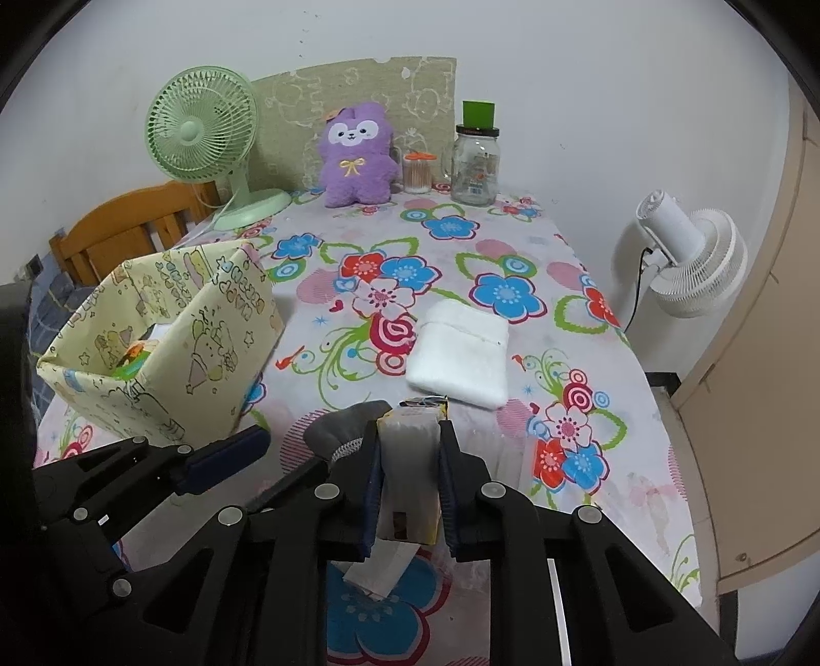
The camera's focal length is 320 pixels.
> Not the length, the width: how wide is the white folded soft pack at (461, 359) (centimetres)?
It measures about 7.0 centimetres.
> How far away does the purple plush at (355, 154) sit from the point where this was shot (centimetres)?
46.1 centimetres or so.
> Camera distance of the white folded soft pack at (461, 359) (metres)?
Somewhere near 0.222 metres.
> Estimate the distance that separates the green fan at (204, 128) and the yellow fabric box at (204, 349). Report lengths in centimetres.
Somewhere around 41.4 centimetres.
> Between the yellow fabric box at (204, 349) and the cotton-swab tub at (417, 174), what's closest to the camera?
It looks like the yellow fabric box is nearer.
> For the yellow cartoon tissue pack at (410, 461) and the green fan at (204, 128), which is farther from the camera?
I think the green fan.
